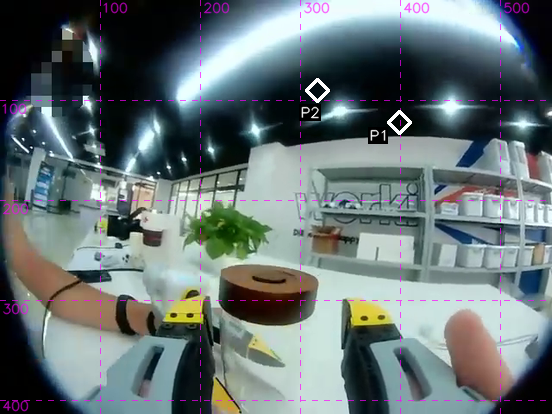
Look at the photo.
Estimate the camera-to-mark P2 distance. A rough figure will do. Looks like 2.2 m.
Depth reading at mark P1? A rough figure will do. It's 2.3 m away.
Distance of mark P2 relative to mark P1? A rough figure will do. Looks like 1.5 m.
